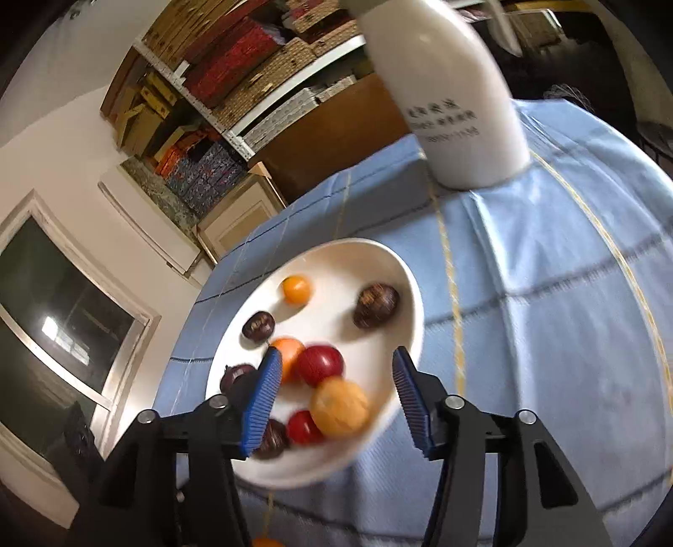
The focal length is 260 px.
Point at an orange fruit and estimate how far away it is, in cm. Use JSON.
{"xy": [298, 289], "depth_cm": 28.6}
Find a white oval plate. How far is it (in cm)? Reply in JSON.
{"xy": [340, 268], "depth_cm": 28.8}
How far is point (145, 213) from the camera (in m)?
1.155
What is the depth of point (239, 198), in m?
1.184
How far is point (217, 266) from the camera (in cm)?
67.6
